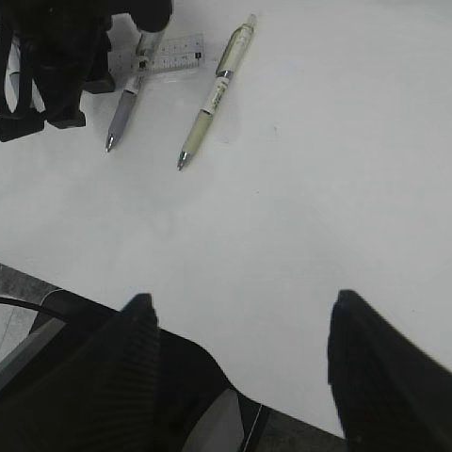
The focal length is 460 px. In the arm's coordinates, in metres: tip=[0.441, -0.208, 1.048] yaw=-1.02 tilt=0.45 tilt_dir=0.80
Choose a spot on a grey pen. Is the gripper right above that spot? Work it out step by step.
Grey pen: pixel (148, 42)
Spot straight below the gripper: (272, 240)
Error right in the picture ~ -0.107 m
Error up in the picture ~ 0.172 m
Picture right, in the arm's axes = (cos(yaw), sin(yaw)) = (cos(-1.02), sin(-1.02)) = (0.523, -0.852)
Picture up, in the arm's axes = (-sin(yaw), cos(yaw)) = (0.852, 0.523)
Move = error right * picture right + error up * picture up = -0.107 * (0.523, -0.852) + 0.172 * (0.852, 0.523) = (0.091, 0.181) m
Target = tip + move = (0.441, -0.208) + (0.091, 0.181) = (0.532, -0.027) m
Distance to move = sqrt(0.091**2 + 0.181**2) = 0.203 m
Lined up (within 0.02 m)? 0.203 >= 0.02, so no
